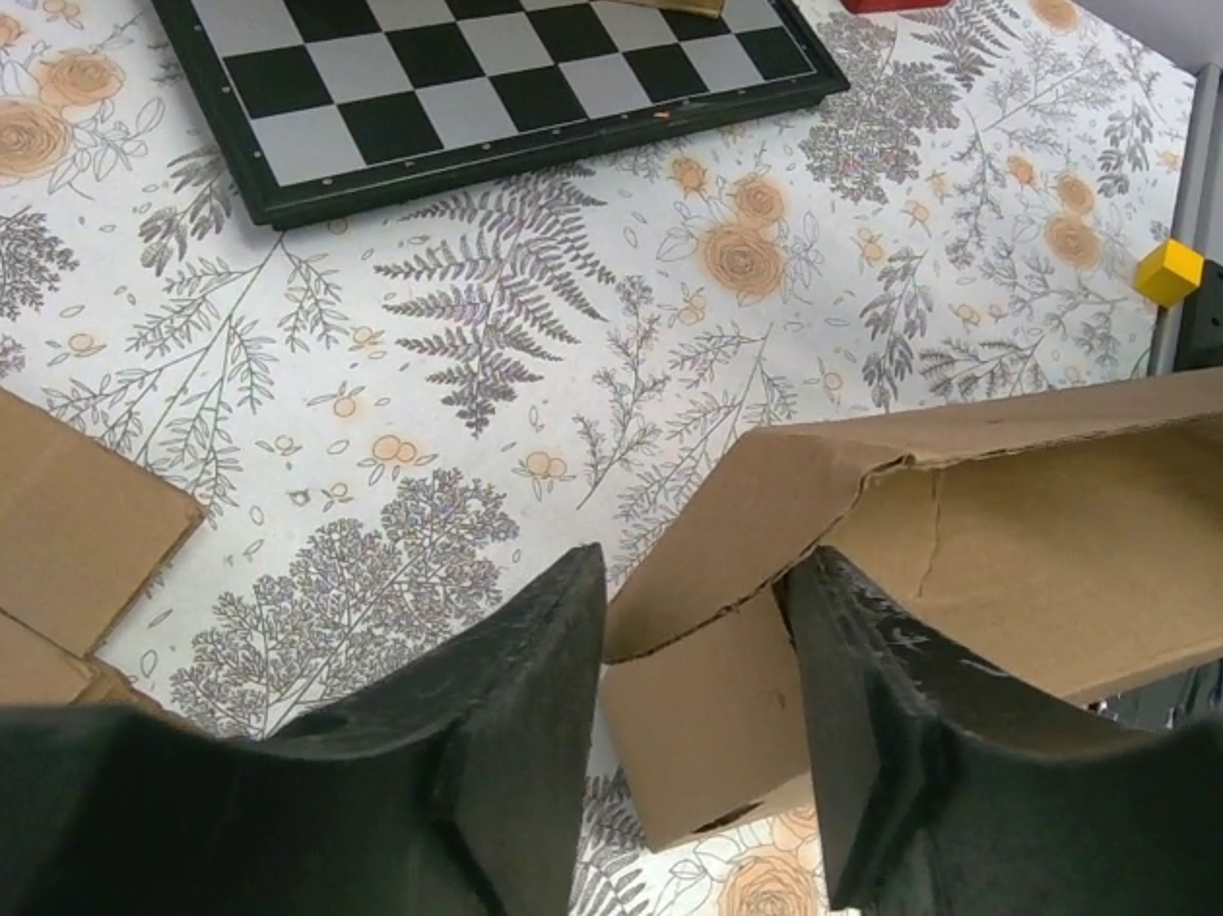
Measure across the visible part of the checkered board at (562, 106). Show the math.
Actual size: about 29.8 cm
Edge pixels: (202, 106), (808, 106)
Size in pixels = 808 - 202 = 606 px
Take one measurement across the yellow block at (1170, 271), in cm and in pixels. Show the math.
Actual size: about 3.7 cm
Edge pixels: (1150, 300), (1189, 246)
Size in pixels = sqrt((1189 - 1150)^2 + (300 - 246)^2) = 67 px
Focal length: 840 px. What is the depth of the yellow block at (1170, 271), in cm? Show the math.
Depth = focal length * actual size / size in pixels = 840 * 3.7 / 67 = 46.4 cm
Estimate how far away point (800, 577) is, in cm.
13.2
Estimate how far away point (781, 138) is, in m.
0.46
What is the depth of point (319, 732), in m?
0.07
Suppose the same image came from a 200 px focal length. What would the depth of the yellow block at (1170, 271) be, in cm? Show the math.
Depth = focal length * actual size / size in pixels = 200 * 3.7 / 67 = 11.0 cm
